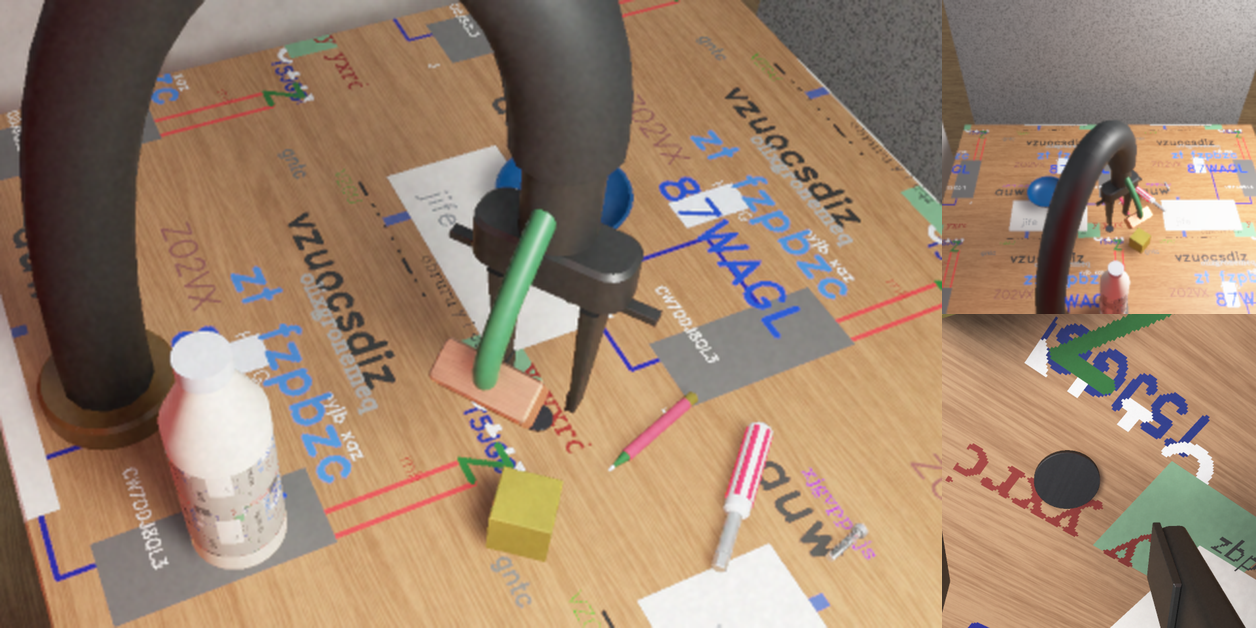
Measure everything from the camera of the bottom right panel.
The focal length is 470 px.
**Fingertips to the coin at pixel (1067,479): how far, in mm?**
61

